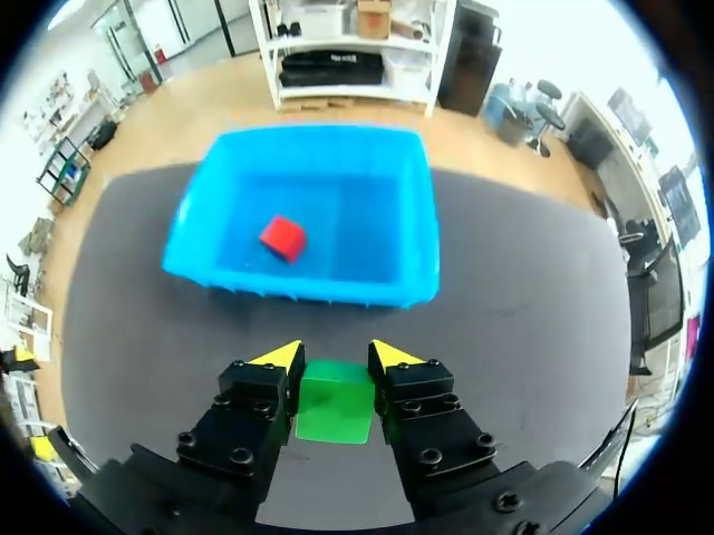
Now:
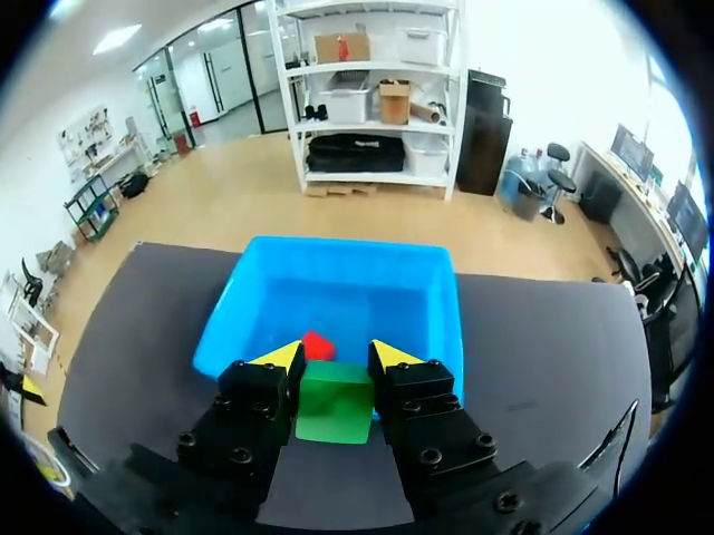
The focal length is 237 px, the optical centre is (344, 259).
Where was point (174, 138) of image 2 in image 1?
[140, 79]
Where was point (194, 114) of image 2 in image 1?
[159, 51]
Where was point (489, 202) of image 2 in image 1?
[471, 122]
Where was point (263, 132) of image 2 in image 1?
[233, 55]
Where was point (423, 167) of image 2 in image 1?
[403, 82]
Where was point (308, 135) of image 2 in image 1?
[281, 53]
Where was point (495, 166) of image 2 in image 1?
[481, 90]
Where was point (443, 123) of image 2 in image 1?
[426, 41]
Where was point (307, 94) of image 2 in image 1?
[279, 13]
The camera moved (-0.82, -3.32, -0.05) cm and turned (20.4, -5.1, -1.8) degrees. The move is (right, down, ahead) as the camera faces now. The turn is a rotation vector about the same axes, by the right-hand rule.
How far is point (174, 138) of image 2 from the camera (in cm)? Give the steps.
In image 1: (140, 79)
Lens distortion: too large to triangulate
Estimated depth ≈ 275.8 cm
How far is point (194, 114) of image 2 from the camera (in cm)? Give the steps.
In image 1: (159, 51)
Lens distortion: too large to triangulate
Estimated depth ≈ 269.9 cm
